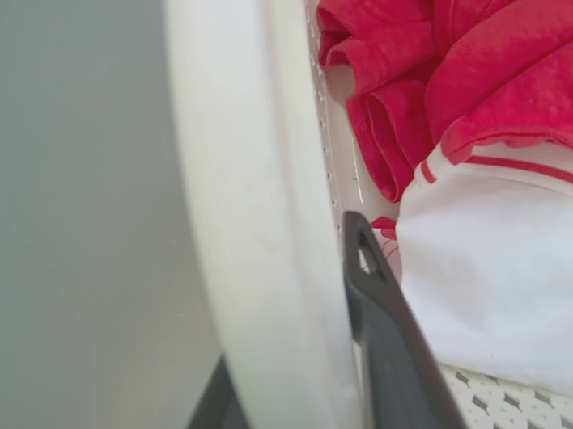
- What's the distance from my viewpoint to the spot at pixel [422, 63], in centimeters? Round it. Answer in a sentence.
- From the lens, the spot at pixel [422, 63] is about 15 cm away.
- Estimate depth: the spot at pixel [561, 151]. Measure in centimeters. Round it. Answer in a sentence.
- The photo places the spot at pixel [561, 151] at a depth of 12 cm.
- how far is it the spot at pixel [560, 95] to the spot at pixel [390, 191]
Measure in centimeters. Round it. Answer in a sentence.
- The spot at pixel [560, 95] and the spot at pixel [390, 191] are 7 cm apart.
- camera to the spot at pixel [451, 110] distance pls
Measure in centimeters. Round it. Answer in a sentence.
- From the viewpoint of this photo, the spot at pixel [451, 110] is 14 cm away.
